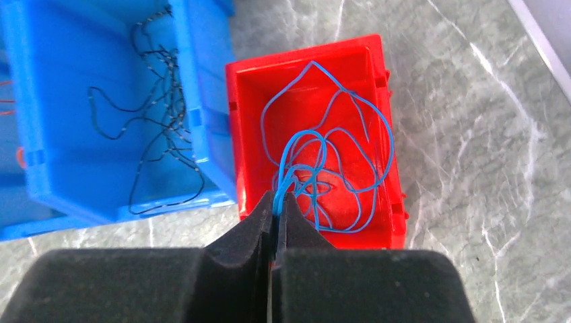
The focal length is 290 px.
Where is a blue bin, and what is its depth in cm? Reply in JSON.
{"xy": [72, 54], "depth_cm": 27.0}
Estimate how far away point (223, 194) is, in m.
0.256
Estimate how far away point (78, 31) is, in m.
0.280
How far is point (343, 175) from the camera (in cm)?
27.8
